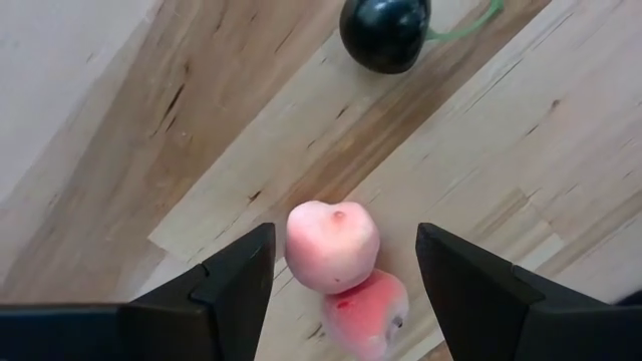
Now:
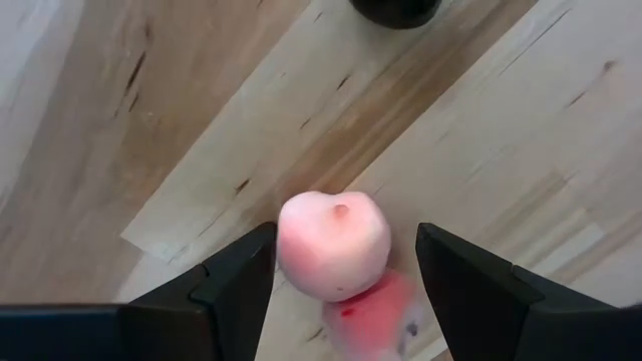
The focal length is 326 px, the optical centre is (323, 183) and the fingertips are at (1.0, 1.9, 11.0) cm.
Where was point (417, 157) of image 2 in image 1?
[403, 175]
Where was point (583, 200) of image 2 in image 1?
[544, 214]
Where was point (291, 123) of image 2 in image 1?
[298, 144]
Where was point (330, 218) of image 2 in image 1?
[330, 222]
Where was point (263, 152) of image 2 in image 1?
[275, 167]
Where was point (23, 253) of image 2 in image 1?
[62, 251]
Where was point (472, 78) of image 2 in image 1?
[447, 111]
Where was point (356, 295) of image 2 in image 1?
[350, 288]
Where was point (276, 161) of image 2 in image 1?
[286, 175]
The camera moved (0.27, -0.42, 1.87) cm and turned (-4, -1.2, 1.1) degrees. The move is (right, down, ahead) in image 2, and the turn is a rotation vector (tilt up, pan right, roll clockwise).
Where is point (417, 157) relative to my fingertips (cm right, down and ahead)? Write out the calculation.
Match in image 1: (403, 175)
Lens distortion: small
Without the rotation = (403, 175) rotated by (4, 1.2, -1.1) degrees = (410, 150)
Parallax in x = 410 - 417 = -7 px, too small to triangulate
Estimated depth ≈ 10.1 cm
Right of the camera = (x - centre x) * depth / focal length = (417 - 323) * 10.1 / 326 = 2.9 cm
Down from the camera = (y - centre y) * depth / focal length = (157 - 183) * 10.1 / 326 = -0.8 cm
From the fingertips = (right, down, depth) - fingertips = (2.9, -0.8, 10.1) - (1.0, 1.9, 11.0) = (1.9, -2.7, -0.9) cm
If I closed now, would that point be between the fingertips? no
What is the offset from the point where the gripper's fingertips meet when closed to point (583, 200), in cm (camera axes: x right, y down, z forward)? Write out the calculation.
Match in image 1: (544, 214)
Lens distortion: small
Without the rotation = (544, 214) rotated by (4, 1.2, -1.1) degrees = (554, 187)
Parallax in x = 554 - 583 = -29 px
Pixels from centre = 554 - 323 = 231 px
Depth = (focal length * move right - pixels from centre * move ahead) / parallax = (326 * 0.27 - 231 * 1.87) / (-29) = (88.02 - 431.97) / (-29) = -343.95 / (-29) = 11.9 cm
Right of the camera = (x - centre x) * depth / focal length = (583 - 323) * 11.9 / 326 = 9.5 cm
Down from the camera = (y - centre y) * depth / focal length = (200 - 183) * 11.9 / 326 = 0.6 cm
From the fingertips = (right, down, depth) - fingertips = (9.5, 0.6, 11.9) - (1.0, 1.9, 11.0) = (8.5, -1.3, 0.9) cm
If I closed now, would that point be between the fingertips? no
